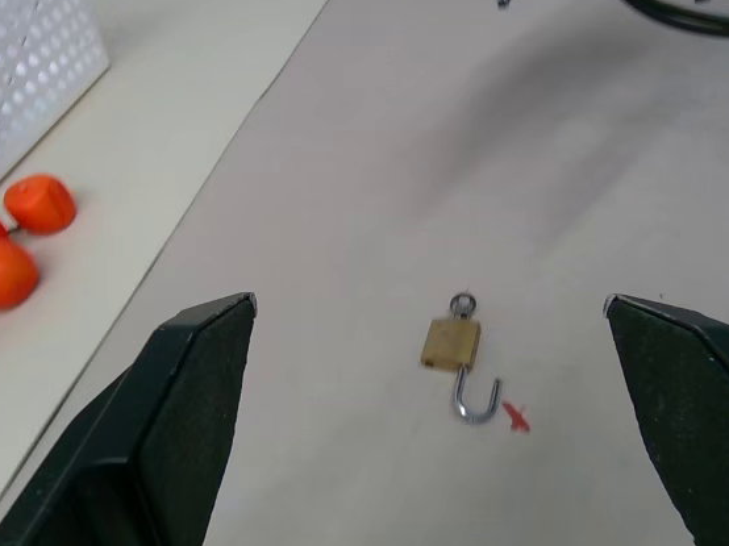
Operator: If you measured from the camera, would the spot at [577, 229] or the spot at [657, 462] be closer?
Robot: That would be the spot at [657, 462].
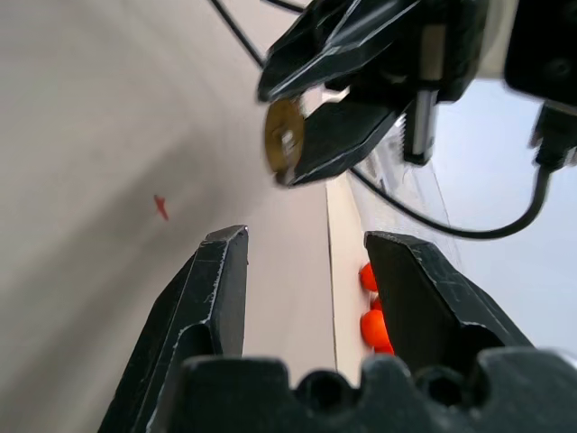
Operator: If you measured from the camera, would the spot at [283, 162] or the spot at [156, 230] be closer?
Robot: That would be the spot at [283, 162].
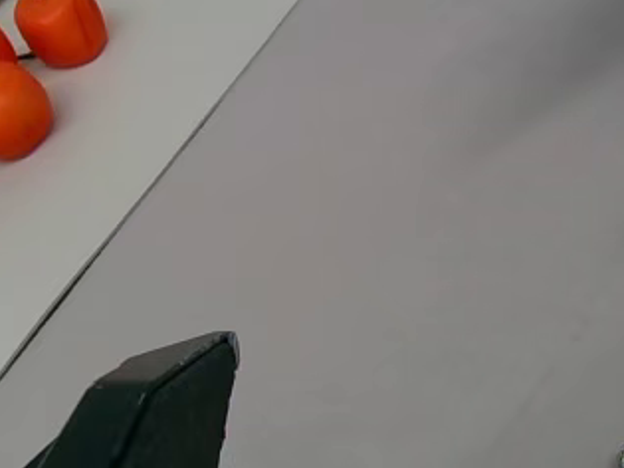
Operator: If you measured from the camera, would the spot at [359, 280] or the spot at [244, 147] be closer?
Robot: That would be the spot at [359, 280].
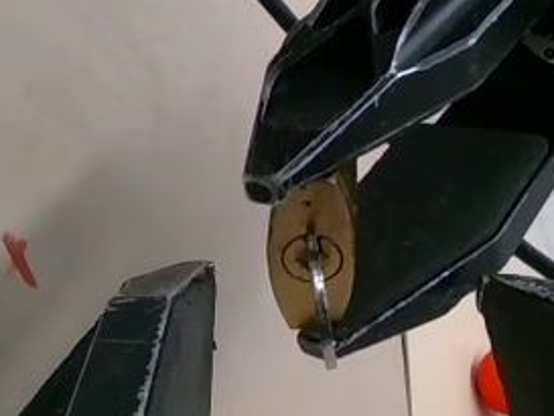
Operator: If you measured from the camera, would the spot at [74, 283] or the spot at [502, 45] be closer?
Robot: That would be the spot at [502, 45].
